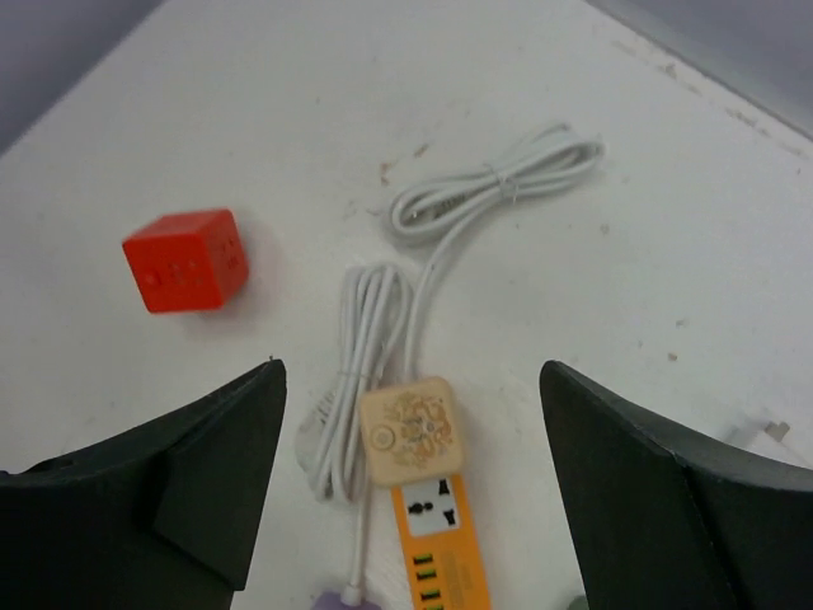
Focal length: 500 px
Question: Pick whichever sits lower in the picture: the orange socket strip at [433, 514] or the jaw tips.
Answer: the orange socket strip at [433, 514]

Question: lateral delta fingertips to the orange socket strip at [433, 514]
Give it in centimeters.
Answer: 1.3 to the right

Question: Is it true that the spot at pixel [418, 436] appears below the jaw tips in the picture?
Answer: yes

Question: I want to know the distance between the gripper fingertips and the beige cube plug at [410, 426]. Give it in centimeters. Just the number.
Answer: 14.3

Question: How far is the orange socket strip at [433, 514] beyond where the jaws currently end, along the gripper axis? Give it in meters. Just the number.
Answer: 0.027

